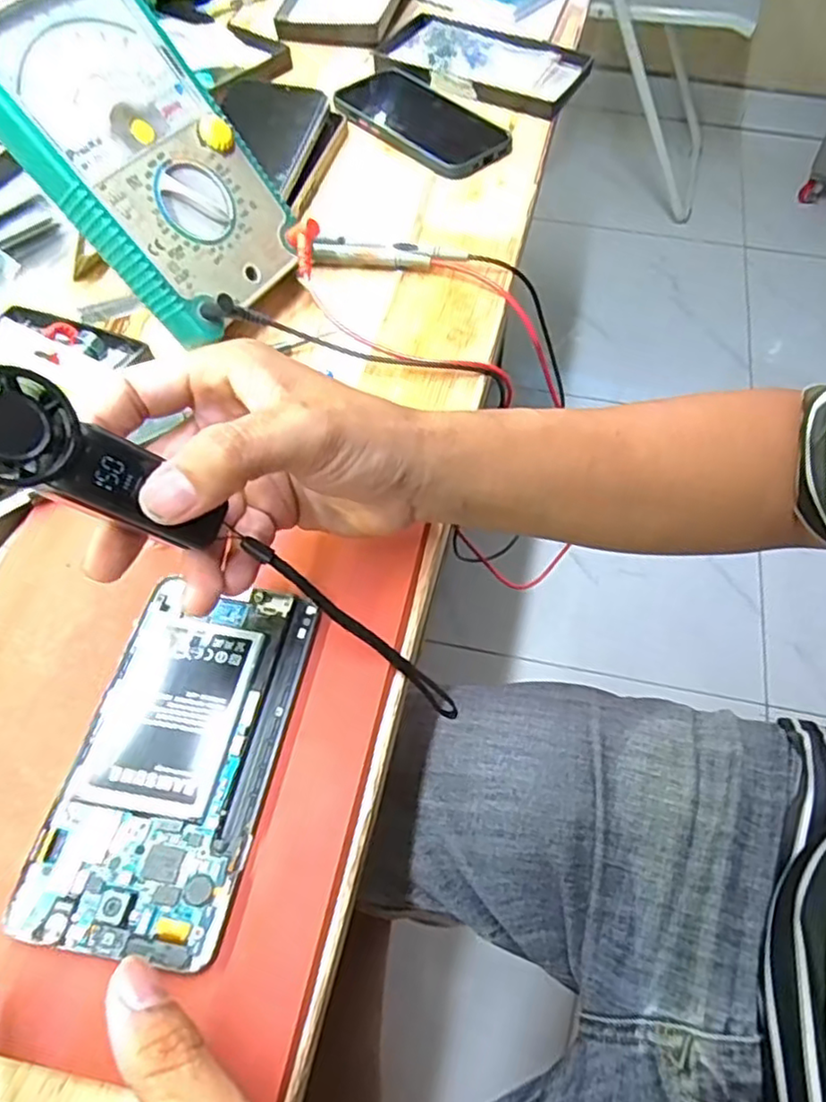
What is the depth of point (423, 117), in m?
0.538
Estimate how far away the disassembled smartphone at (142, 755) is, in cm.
27.2
